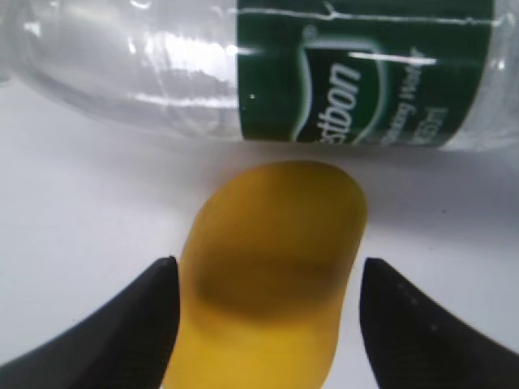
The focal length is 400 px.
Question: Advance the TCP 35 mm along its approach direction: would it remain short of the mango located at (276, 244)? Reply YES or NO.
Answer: NO

